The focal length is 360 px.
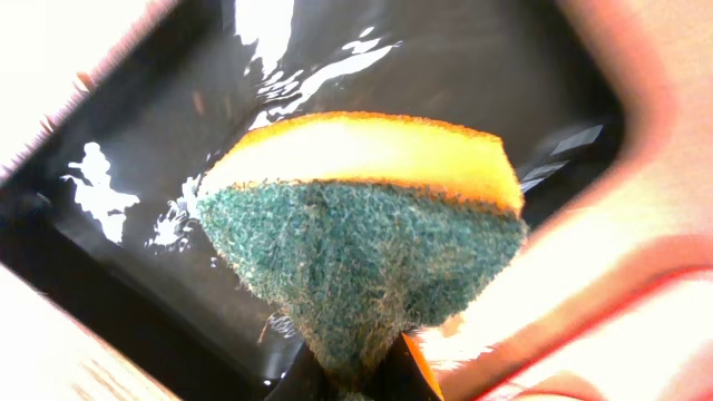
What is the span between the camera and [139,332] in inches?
7.87

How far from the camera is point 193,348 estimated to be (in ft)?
0.721

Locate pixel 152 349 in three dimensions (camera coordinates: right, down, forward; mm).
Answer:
(-114, 82, 199)

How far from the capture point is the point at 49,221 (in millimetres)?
197

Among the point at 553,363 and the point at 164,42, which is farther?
the point at 553,363

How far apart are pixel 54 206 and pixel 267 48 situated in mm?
148

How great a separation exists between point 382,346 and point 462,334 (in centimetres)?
19.8

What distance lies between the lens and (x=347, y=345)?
0.068 m

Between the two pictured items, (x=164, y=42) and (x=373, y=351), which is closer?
(x=373, y=351)

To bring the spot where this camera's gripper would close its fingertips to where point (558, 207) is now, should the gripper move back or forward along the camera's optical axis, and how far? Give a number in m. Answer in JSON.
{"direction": "forward", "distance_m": 0.092}

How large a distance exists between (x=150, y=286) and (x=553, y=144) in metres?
0.255

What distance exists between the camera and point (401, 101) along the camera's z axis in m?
0.201

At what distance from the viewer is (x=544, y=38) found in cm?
19.8

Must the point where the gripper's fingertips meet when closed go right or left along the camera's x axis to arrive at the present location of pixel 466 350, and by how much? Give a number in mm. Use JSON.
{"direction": "right", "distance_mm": 76}

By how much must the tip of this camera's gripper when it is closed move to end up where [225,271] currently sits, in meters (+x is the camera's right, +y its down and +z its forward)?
(-0.079, 0.008, 0.123)

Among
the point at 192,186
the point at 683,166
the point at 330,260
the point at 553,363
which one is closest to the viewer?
the point at 330,260

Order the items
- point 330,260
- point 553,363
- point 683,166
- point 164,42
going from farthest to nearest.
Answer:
point 553,363 > point 683,166 > point 164,42 > point 330,260

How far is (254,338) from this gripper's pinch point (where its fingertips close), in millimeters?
159

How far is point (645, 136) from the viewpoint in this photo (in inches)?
8.73

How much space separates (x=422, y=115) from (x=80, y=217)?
0.202 metres

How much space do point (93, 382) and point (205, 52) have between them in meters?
0.221

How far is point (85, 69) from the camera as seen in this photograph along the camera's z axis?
186mm

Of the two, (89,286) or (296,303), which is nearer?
(296,303)

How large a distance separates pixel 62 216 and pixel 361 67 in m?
0.186

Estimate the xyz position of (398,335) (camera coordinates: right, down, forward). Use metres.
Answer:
(0.008, 0.028, 0.074)

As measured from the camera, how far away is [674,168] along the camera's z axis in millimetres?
229

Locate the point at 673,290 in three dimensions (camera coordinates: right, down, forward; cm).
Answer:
(21.8, 6.1, 24.7)
